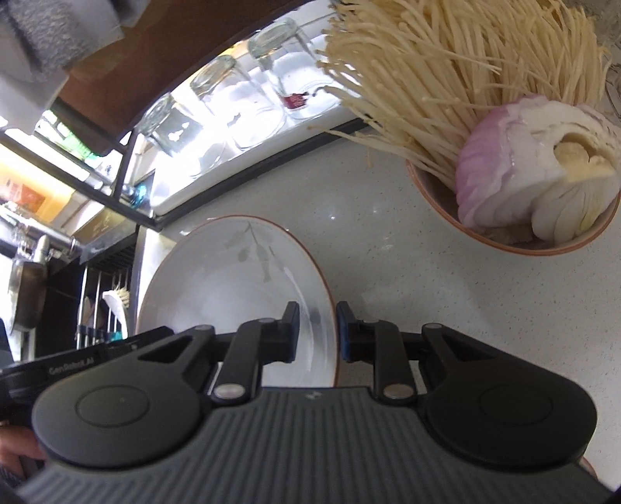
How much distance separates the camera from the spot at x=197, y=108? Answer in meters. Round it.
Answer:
0.26
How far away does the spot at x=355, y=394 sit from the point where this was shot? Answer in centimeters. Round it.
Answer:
6
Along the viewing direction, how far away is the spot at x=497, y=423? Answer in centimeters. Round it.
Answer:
4
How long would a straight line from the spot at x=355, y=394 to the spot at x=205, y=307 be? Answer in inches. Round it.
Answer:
7
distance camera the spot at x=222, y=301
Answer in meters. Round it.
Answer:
0.19
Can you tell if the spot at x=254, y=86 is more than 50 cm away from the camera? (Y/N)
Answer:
N
